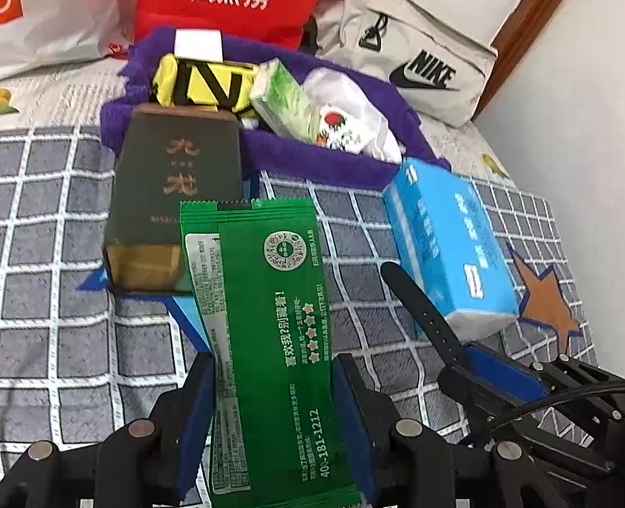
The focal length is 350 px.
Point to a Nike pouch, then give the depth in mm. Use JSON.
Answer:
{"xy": [421, 57], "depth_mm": 448}

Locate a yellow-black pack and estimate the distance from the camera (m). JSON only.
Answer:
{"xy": [206, 86], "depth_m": 0.280}

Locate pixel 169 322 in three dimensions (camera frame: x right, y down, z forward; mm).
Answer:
(-89, 42, 200)

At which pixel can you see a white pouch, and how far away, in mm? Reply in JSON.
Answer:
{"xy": [359, 117], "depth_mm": 355}

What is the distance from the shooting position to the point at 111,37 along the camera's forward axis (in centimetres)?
31.6

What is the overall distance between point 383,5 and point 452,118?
0.235m

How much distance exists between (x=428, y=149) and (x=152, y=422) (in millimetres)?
400

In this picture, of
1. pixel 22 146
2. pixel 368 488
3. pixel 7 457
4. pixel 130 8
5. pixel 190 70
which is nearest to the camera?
pixel 368 488

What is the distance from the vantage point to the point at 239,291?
0.123 m

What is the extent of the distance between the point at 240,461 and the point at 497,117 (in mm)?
864

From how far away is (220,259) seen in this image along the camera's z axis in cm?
12.5

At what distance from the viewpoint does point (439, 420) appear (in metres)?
0.239

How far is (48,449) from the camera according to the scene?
0.178 ft

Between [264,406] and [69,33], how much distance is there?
40.4cm

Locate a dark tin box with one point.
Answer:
(172, 199)

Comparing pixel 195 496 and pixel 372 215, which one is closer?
pixel 195 496

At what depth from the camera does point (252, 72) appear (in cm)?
29.6

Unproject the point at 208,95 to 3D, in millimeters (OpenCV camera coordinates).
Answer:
(-89, -144, 279)

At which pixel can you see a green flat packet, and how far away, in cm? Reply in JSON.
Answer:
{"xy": [268, 329], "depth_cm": 12.1}

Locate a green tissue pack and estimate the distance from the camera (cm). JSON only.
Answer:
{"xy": [285, 103], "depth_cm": 28.9}

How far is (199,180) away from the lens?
0.623 ft

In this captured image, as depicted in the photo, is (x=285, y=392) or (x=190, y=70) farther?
(x=190, y=70)

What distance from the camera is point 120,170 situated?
0.576 ft
